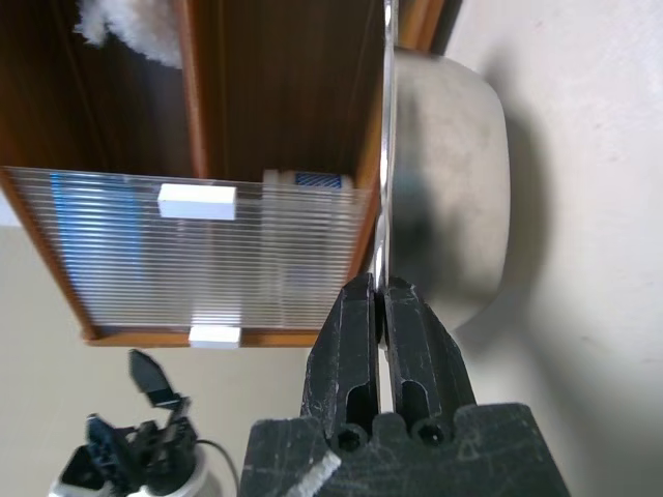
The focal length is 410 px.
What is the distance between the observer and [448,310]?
13.5cm

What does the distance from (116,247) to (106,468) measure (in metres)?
0.196

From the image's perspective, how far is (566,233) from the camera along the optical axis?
14.3 centimetres

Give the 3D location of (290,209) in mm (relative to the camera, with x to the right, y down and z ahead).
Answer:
(-36, -34, 389)

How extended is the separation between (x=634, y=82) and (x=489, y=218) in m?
0.056

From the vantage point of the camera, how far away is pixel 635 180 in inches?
4.56

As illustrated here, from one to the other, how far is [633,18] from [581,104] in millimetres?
27

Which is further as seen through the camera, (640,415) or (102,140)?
(102,140)

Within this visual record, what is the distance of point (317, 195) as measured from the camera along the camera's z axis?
379 millimetres

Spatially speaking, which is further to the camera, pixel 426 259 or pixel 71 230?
pixel 71 230

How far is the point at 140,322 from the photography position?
0.483m

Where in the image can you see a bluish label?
[319,180]

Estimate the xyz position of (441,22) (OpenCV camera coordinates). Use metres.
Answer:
(0.075, -0.148, 0.269)

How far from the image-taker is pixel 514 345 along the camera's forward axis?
6.65 inches

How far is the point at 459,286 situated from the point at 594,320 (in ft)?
0.137

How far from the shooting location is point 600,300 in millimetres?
126

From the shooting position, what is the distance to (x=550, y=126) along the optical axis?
0.153 meters

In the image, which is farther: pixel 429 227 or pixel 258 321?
pixel 258 321
